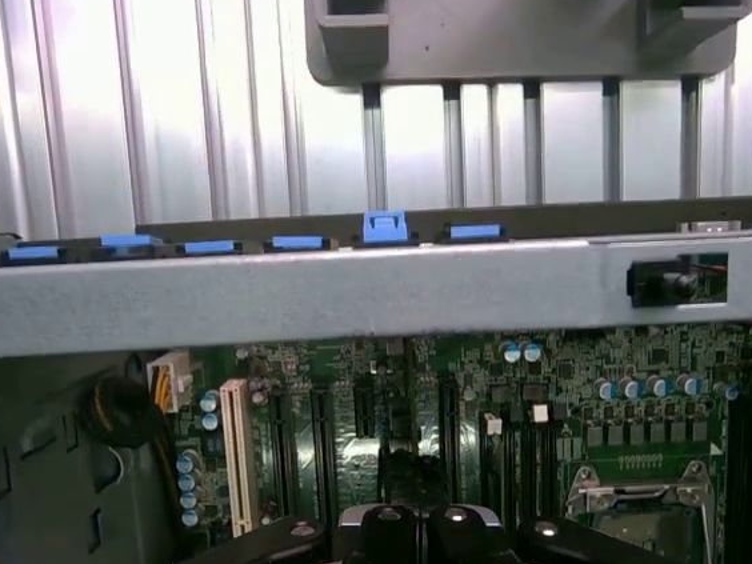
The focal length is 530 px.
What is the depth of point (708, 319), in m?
0.102
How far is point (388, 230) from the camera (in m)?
0.129
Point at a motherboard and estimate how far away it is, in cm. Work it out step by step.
Pixel: (598, 428)
Edges: (178, 449), (727, 449)
Apparent size = 727 - 178 = 549 px
Actual size ~ 27.3 cm
Distance from the camera = focal length * actual size / apparent size = 530 * 27.3 / 549 = 26.4 cm
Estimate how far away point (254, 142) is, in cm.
25.7
